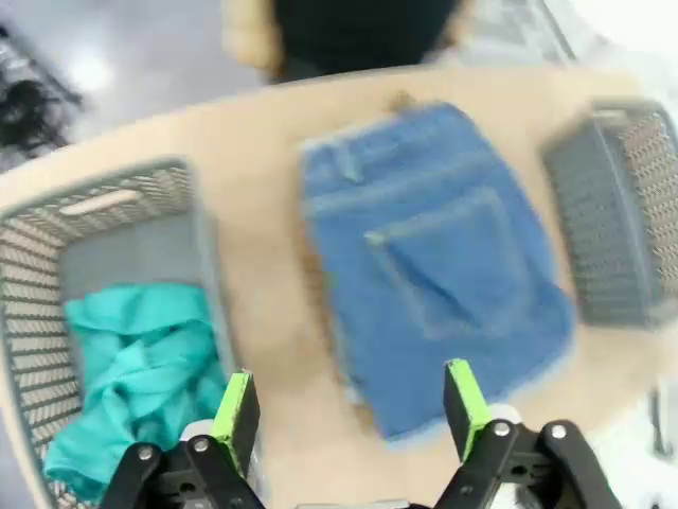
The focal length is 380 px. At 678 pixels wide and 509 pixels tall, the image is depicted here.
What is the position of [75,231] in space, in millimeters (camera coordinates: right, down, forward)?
(-287, -27, 351)

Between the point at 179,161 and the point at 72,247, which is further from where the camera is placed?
the point at 72,247

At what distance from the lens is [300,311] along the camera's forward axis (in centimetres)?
40.6

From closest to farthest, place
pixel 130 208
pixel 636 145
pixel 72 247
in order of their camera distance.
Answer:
pixel 130 208
pixel 72 247
pixel 636 145

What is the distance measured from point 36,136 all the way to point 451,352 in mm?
1736

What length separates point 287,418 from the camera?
15.18 inches

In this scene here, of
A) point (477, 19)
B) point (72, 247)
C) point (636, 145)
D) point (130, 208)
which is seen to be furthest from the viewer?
point (477, 19)

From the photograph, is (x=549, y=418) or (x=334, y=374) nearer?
(x=334, y=374)

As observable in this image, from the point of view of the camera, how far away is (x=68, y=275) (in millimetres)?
367

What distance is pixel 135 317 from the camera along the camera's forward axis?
0.342 m

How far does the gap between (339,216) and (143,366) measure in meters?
0.217

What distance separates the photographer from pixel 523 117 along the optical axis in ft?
1.619

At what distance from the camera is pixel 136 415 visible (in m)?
0.298

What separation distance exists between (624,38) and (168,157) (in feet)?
3.243

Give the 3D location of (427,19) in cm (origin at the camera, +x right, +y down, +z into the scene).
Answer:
(13.4, -35.3, 48.5)

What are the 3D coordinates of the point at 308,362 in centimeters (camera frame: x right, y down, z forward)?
(-3.1, 11.3, 39.9)

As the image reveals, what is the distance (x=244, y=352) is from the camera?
39.1cm

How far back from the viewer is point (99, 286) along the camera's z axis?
14.66 inches

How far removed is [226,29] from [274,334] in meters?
1.537

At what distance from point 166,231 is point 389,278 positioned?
0.809 feet

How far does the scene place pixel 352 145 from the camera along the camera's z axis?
35.2 cm

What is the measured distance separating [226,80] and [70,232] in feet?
4.051

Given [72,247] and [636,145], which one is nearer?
[72,247]
